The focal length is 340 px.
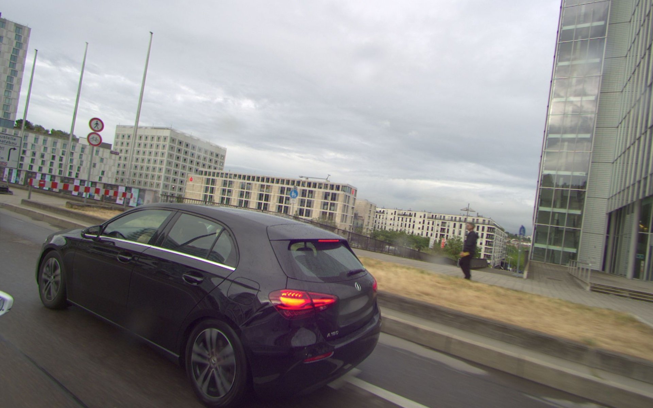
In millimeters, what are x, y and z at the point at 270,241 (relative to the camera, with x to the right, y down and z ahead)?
(-422, 201, 2482)

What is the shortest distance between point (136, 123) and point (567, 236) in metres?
40.6

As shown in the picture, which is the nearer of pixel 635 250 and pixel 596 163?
pixel 635 250

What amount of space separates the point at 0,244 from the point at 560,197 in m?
45.0

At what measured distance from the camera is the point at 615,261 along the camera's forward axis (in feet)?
108

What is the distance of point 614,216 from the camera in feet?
110

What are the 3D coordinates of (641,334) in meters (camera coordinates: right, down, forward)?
(5.06, 1.89, 5.42)

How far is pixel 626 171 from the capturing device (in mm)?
29990

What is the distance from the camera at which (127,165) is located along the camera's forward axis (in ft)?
56.4

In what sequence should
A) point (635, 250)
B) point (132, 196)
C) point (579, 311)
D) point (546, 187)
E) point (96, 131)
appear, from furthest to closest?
1. point (546, 187)
2. point (635, 250)
3. point (132, 196)
4. point (96, 131)
5. point (579, 311)

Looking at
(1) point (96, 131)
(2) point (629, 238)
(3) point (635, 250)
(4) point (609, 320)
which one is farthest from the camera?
(2) point (629, 238)

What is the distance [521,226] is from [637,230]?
661 inches

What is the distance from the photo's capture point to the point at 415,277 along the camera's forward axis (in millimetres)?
7554

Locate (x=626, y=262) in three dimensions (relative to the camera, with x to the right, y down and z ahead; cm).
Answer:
(2616, 418, 2945)

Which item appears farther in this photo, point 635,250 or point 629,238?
point 629,238

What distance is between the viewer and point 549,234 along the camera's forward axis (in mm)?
33597

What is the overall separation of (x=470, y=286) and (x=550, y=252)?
3213 cm

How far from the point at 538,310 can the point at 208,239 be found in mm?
5975

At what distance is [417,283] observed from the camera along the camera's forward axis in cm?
676

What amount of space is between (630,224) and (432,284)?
109 feet

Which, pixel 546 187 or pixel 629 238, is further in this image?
pixel 546 187

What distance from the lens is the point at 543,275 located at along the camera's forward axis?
20.8m

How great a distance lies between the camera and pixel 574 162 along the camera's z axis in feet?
109
